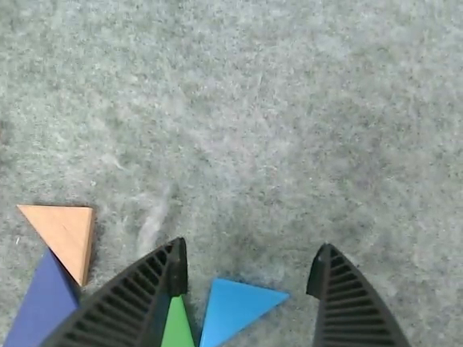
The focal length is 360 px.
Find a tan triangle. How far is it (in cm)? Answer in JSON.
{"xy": [63, 228], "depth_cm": 17.5}
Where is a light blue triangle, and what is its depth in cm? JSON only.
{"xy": [235, 308], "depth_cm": 16.9}
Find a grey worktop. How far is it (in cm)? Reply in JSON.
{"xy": [271, 96], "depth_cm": 20.4}
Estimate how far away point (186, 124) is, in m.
0.198
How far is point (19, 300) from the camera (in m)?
0.173
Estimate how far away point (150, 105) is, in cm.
19.9
